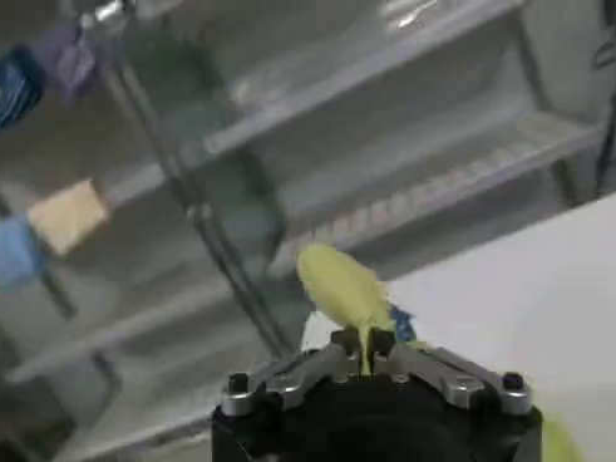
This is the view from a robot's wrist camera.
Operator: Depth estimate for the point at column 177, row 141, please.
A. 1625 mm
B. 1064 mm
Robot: B
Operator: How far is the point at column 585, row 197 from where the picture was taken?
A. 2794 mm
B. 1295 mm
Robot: B
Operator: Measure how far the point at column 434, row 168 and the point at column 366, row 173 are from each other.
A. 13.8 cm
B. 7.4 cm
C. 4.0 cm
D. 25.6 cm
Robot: D
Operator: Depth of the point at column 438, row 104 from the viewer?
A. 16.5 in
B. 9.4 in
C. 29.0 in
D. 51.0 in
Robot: D
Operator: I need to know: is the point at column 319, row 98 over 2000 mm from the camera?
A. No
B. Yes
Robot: A
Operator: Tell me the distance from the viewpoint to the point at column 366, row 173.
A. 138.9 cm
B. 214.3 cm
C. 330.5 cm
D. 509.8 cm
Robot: A
